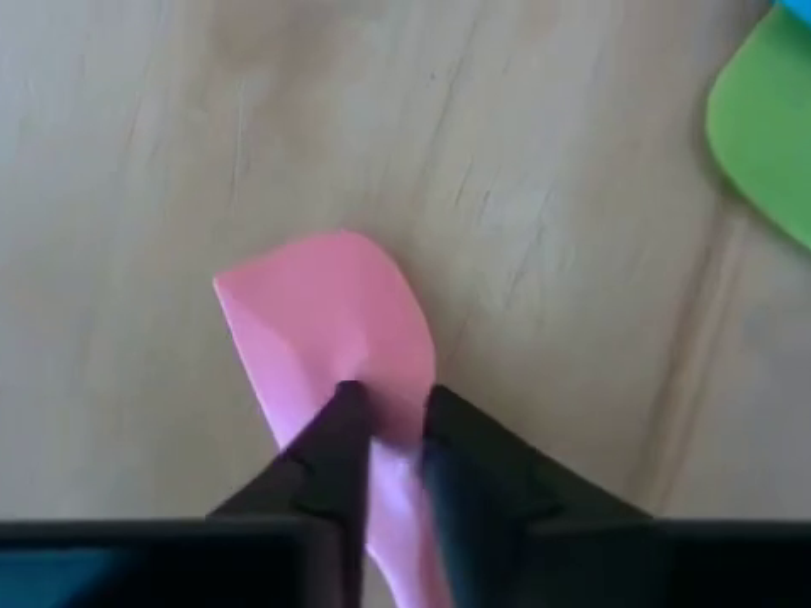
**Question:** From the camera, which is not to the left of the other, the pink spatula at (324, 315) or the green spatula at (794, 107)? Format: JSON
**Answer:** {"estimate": "the green spatula"}

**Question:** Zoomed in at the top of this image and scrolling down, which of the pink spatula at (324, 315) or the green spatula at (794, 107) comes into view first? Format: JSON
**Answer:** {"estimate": "the green spatula"}

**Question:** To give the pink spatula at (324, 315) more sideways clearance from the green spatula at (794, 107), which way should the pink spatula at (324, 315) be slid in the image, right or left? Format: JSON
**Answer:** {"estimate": "left"}

